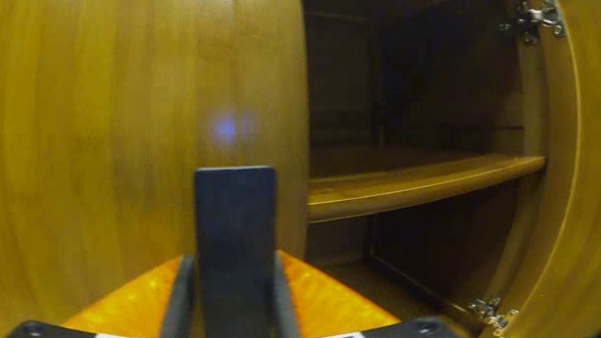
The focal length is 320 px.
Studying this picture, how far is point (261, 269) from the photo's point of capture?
0.392 feet

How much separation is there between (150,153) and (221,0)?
8.7 centimetres

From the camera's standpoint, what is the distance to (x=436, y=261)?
1.448ft

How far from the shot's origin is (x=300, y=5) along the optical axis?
0.14m

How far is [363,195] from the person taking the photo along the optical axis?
0.638 ft

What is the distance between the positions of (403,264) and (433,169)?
0.33 metres

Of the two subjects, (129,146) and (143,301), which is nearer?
(143,301)

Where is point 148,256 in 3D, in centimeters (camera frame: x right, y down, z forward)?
(-6.9, 5.0, 13.2)

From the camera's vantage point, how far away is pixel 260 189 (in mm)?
116

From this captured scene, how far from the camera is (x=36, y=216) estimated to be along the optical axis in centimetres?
10.9

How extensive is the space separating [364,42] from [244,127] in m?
0.47

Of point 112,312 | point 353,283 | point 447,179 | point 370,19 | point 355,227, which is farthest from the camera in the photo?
point 355,227

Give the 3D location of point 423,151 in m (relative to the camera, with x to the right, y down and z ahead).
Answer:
(0.176, -0.021, 0.425)

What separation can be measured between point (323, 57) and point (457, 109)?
250 millimetres

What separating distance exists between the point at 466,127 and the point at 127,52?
389 mm

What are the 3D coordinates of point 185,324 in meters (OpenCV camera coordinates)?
(-0.035, 0.064, 0.092)

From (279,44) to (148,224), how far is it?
0.11 metres

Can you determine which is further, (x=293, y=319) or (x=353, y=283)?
(x=353, y=283)

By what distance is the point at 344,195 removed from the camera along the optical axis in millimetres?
195

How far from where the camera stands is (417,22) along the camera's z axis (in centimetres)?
41.6

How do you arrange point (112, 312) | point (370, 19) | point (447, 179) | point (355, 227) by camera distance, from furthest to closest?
point (355, 227) → point (370, 19) → point (447, 179) → point (112, 312)

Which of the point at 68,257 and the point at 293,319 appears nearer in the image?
the point at 293,319

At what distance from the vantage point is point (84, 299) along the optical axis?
125 millimetres
